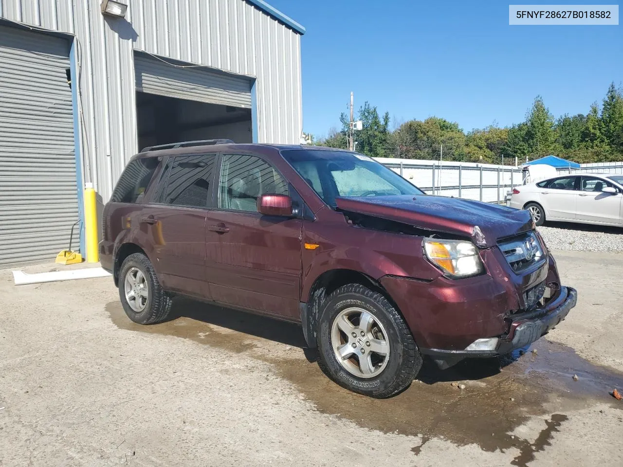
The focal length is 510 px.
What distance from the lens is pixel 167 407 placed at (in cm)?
362

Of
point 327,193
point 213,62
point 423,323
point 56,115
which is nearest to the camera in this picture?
point 423,323

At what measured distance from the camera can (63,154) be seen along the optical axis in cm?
984

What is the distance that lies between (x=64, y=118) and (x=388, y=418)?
8.95m

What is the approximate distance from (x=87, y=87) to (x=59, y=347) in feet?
21.3

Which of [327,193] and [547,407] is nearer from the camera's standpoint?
[547,407]

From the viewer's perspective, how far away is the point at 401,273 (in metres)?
3.44

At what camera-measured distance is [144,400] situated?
12.3ft

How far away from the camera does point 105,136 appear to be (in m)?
10.1

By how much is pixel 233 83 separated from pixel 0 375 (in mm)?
10103

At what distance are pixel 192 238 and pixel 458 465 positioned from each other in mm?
3110

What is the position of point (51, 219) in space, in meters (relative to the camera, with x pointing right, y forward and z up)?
(-4.95, 9.72, 0.27)

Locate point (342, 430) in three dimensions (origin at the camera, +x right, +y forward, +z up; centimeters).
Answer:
(20, 328, -127)

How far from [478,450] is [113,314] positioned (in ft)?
15.4

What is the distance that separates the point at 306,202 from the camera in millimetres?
4094

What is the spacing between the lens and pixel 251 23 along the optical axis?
12.9 meters

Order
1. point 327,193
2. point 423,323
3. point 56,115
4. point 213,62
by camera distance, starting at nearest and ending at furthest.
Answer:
point 423,323
point 327,193
point 56,115
point 213,62

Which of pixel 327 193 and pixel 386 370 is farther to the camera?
pixel 327 193

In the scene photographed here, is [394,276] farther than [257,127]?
No

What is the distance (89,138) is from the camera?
9867mm

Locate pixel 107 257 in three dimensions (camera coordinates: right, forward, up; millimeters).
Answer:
(-2409, 6016, -279)

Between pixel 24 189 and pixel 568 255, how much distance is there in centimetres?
1044

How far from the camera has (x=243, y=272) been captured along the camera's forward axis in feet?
14.6
